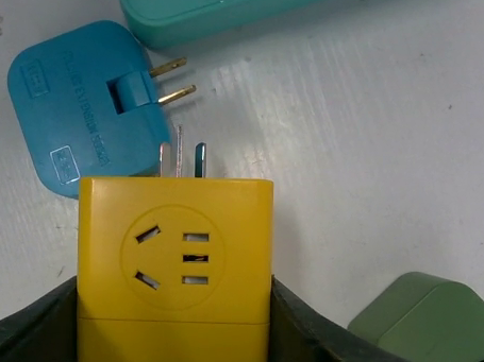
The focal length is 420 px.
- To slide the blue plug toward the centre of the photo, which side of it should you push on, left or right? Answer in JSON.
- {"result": "left"}
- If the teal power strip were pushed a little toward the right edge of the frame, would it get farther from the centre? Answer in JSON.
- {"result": "no"}
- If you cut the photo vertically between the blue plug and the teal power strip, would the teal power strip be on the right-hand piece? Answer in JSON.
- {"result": "yes"}
